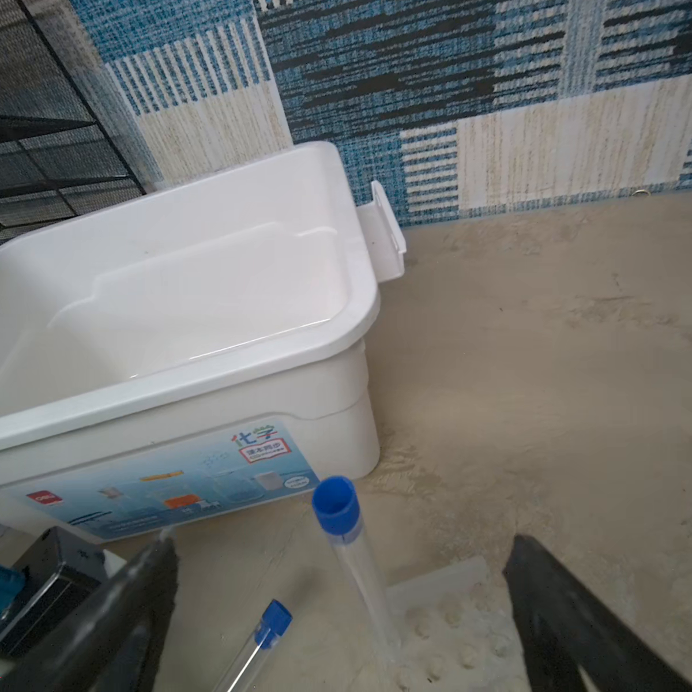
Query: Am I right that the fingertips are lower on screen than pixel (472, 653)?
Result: no
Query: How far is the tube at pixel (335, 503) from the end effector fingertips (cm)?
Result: roughly 4.5 cm
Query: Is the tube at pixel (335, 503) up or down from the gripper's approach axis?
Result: down
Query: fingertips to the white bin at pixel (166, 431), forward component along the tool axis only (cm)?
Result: roughly 11.1 cm
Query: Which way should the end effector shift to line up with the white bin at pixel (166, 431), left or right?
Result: left
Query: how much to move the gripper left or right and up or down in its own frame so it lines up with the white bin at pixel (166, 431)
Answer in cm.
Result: left 9.5 cm, then down 5.1 cm
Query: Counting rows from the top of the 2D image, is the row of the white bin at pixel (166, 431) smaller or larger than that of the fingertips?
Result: smaller
